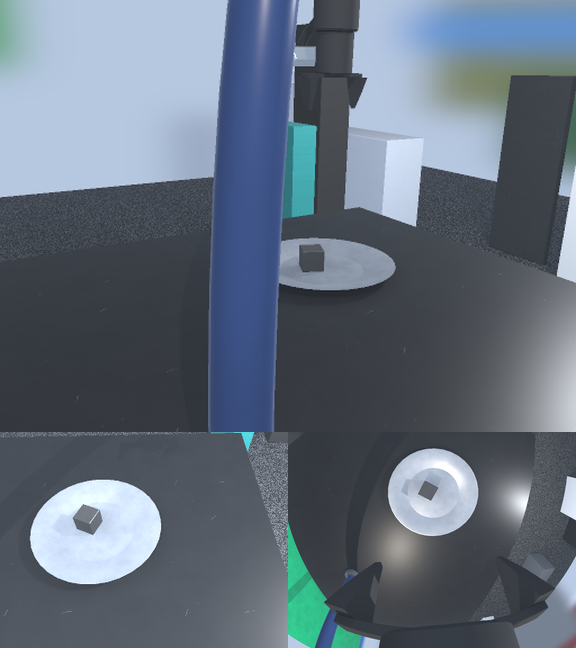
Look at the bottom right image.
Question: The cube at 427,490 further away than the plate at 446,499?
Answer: no

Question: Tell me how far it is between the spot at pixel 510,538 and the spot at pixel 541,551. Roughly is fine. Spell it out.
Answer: one hundred ninety-four centimetres

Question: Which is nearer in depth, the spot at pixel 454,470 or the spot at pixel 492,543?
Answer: the spot at pixel 454,470

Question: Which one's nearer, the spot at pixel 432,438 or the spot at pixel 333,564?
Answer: the spot at pixel 432,438

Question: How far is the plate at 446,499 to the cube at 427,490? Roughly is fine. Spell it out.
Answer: seven centimetres

